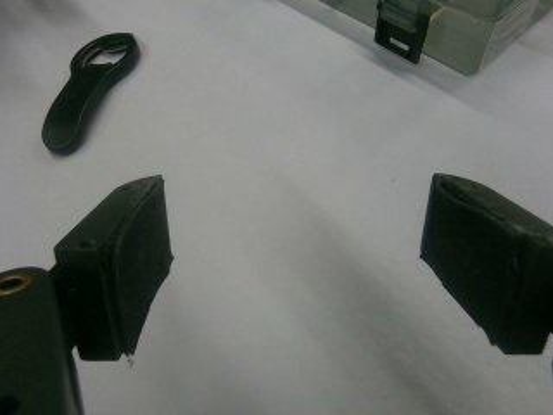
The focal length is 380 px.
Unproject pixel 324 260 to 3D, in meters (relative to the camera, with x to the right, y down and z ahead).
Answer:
(0.019, 0.021, 0.149)

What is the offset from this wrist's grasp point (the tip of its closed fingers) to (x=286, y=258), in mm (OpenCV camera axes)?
(-3, 14, 41)

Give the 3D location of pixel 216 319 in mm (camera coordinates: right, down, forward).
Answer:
(-23, 43, 146)

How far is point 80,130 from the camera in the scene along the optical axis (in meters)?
0.21

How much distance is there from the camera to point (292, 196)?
0.548 ft

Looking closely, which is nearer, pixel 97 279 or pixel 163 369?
pixel 97 279

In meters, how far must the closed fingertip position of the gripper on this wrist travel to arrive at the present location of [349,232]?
0.05

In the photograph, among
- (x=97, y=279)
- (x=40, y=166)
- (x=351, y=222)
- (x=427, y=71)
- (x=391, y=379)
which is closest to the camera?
(x=97, y=279)

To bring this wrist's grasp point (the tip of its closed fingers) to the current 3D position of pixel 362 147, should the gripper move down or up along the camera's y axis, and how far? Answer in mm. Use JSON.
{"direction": "up", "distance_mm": 34}

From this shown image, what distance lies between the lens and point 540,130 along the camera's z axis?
161 millimetres

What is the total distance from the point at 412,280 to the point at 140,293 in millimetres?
99

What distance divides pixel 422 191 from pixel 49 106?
0.23 metres

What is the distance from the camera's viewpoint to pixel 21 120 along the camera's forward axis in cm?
23.7

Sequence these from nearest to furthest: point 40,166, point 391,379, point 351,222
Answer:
point 391,379 < point 351,222 < point 40,166

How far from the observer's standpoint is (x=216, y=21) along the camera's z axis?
0.802ft

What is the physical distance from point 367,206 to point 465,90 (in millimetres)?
78

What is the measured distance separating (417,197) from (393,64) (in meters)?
0.08

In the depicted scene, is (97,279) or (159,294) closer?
(97,279)

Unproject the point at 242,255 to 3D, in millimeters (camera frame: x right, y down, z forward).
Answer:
(-14, 20, 157)

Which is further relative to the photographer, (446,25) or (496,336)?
(446,25)

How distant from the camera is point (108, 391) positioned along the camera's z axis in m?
0.14

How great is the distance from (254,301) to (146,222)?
0.246 feet

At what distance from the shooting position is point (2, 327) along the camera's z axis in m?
0.06

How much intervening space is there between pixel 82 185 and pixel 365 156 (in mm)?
146

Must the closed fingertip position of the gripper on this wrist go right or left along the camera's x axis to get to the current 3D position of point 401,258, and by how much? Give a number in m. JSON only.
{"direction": "right", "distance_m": 0.041}

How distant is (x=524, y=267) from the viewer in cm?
7.0

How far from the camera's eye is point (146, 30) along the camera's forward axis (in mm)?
257
